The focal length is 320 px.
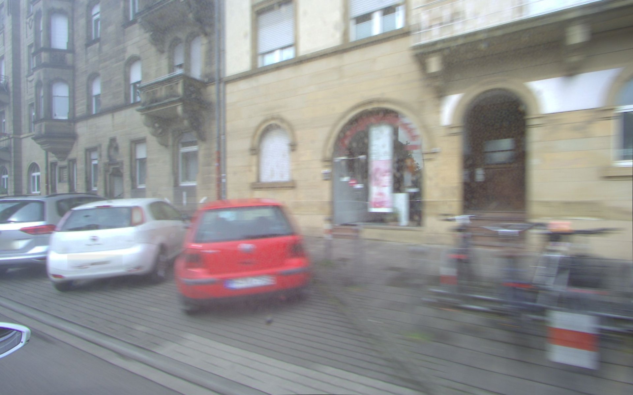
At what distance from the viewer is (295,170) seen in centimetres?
1021

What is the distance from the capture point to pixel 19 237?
5996mm

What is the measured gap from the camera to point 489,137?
9.90 meters

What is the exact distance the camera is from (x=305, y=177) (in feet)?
32.9

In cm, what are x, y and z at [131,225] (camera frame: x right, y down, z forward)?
(-305, 36, 533)

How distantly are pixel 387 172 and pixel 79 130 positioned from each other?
56.6 ft

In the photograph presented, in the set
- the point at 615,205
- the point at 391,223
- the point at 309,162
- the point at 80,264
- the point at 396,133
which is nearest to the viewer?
the point at 80,264

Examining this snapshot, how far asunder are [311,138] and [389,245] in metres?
3.95

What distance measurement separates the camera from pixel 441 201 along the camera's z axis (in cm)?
796

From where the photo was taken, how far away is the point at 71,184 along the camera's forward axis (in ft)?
59.6

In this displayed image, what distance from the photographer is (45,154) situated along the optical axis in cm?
1969

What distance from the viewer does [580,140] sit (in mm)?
6570

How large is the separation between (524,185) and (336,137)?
5.62m

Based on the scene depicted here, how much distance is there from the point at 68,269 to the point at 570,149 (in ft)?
31.1

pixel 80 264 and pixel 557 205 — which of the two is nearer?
pixel 80 264

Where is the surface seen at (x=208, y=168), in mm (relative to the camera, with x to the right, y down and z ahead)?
(-4109, -1296, 12283)

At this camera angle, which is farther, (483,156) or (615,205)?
(483,156)

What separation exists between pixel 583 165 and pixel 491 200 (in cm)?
334

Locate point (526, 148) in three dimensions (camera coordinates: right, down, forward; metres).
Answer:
(5.20, -1.32, 8.05)

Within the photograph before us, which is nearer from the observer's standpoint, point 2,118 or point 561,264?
point 561,264

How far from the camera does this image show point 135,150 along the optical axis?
1508 centimetres

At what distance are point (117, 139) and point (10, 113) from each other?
1262 centimetres

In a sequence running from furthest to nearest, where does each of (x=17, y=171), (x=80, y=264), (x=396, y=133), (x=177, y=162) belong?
(x=17, y=171)
(x=177, y=162)
(x=396, y=133)
(x=80, y=264)
